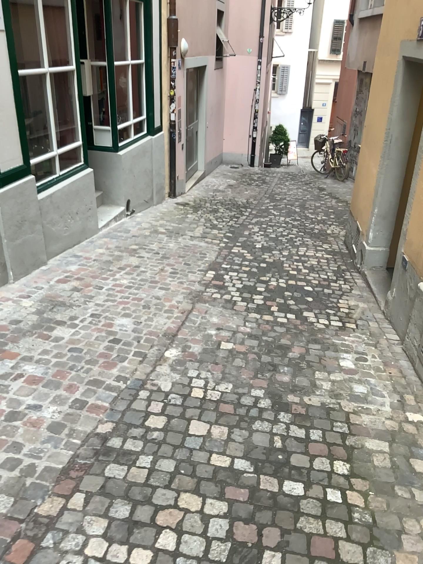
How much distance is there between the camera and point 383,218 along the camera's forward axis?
15.3ft

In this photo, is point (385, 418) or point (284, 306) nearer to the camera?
point (385, 418)

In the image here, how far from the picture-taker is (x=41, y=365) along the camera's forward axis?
2.81m

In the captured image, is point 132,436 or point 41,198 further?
point 41,198

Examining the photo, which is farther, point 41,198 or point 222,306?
point 41,198

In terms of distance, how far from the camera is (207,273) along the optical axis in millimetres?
4461

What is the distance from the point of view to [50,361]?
2869mm

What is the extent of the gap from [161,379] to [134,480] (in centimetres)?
82

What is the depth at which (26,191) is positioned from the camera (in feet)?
13.0

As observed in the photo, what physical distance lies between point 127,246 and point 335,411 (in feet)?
9.74

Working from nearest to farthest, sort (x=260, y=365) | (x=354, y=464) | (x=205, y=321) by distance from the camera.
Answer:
(x=354, y=464) < (x=260, y=365) < (x=205, y=321)

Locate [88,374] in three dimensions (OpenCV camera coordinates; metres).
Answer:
(-0.73, 0.59, 2.79)

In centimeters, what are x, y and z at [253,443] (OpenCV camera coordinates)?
(21, 83, 234)

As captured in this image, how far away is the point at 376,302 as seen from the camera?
13.6 feet

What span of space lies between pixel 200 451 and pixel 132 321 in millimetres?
1426

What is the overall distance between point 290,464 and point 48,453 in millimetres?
1127

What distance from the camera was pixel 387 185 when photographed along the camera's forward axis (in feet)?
14.8

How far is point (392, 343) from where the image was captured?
135 inches

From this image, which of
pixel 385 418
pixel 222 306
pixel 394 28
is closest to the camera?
pixel 385 418

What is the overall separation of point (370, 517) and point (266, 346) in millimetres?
1480

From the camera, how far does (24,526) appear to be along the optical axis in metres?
1.80

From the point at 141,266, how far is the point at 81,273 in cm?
56

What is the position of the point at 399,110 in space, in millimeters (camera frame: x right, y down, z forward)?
(1699, -1496, 4238)
